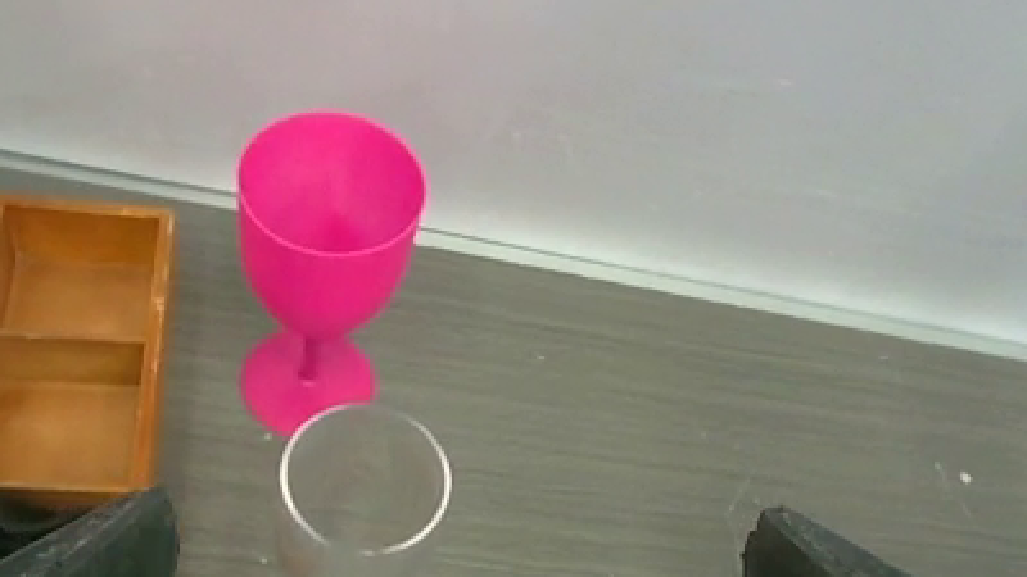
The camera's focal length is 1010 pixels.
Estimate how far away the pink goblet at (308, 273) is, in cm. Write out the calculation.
Physical span: about 7.0 cm
Edge pixels: (247, 273), (404, 273)
Span in the image = 404 - 247 = 157 px
Distance from the camera = focal length * physical span / span in the image = 1010 * 7.0 / 157 = 45.0 cm
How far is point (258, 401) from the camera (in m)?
0.56
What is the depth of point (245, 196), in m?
0.43
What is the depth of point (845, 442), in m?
0.64
